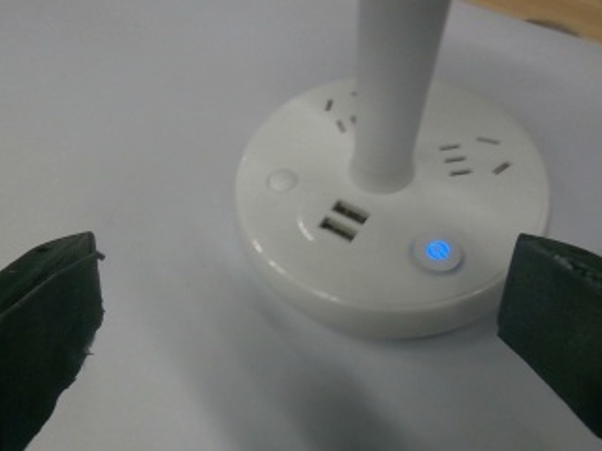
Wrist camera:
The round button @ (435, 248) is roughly 1.6 cm across.
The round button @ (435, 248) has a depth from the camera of 13.6 cm.
